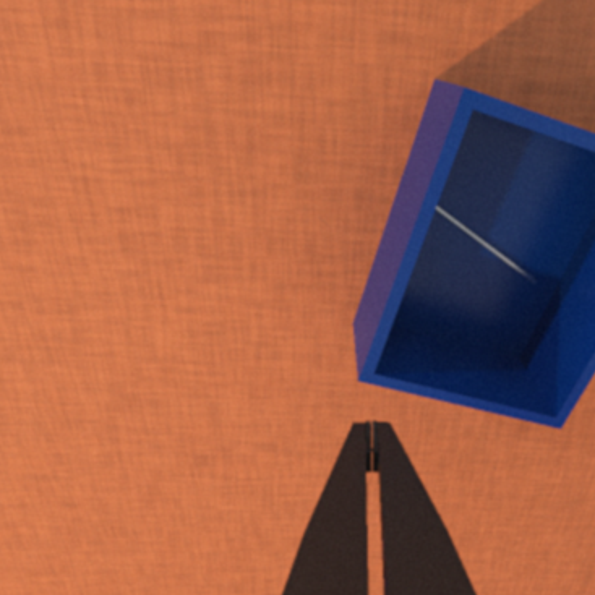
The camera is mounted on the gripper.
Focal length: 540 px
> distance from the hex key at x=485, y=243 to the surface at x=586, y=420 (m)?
about 0.157 m
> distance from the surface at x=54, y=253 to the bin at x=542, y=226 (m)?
about 0.272 m
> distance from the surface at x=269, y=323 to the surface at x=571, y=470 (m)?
about 0.246 m
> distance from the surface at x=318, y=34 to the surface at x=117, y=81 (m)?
about 0.099 m
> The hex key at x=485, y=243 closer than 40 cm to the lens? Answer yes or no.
yes
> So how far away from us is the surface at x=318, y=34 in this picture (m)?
about 0.268 m
